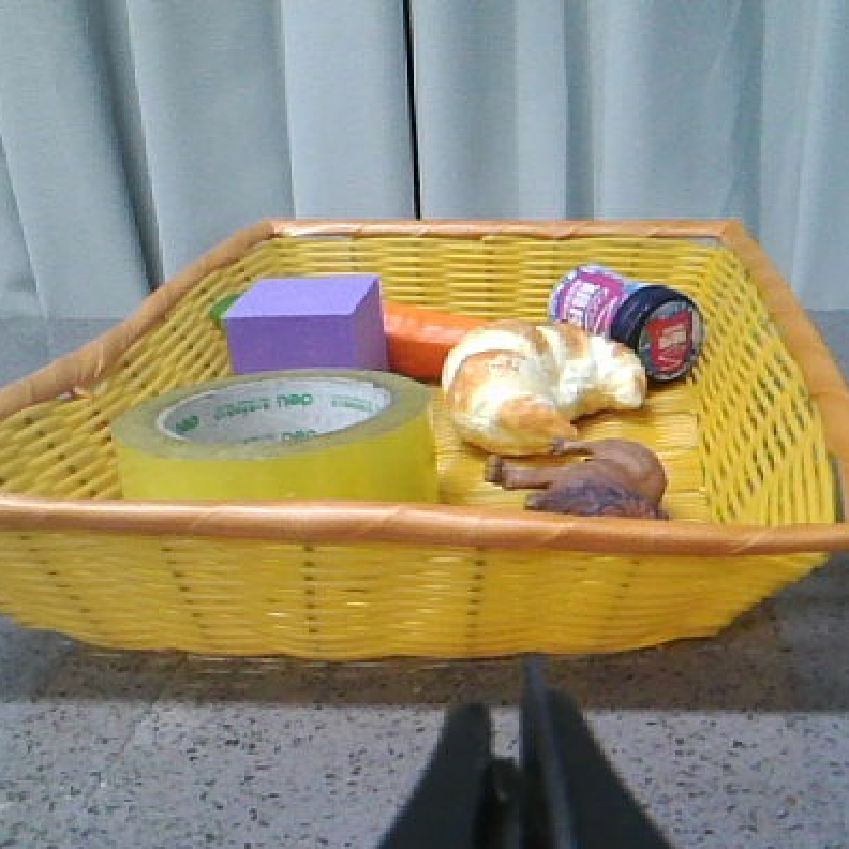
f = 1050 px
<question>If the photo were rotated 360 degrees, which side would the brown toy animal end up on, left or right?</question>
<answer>right</answer>
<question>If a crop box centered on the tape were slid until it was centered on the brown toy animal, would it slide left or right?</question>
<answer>right</answer>
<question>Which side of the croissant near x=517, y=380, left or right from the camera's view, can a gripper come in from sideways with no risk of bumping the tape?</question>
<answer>right</answer>
